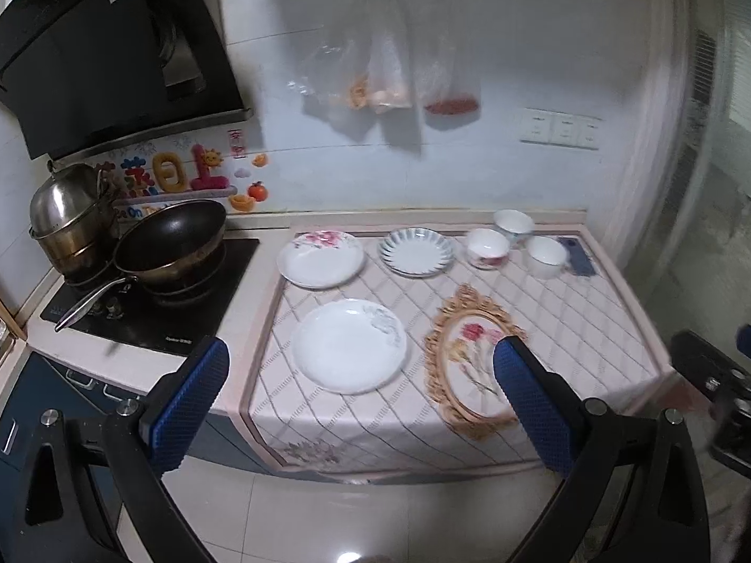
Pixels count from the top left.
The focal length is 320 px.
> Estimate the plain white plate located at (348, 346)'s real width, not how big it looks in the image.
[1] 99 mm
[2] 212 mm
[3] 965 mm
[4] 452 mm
[2]
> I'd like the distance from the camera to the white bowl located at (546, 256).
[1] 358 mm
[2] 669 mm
[2]
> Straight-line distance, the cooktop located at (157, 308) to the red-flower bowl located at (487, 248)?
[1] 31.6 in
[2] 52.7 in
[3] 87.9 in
[1]
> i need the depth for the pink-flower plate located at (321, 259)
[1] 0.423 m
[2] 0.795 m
[2]
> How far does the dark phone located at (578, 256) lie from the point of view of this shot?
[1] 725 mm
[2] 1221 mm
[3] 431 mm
[1]
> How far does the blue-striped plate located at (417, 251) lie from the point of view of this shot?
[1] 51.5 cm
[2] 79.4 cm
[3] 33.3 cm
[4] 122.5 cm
[2]
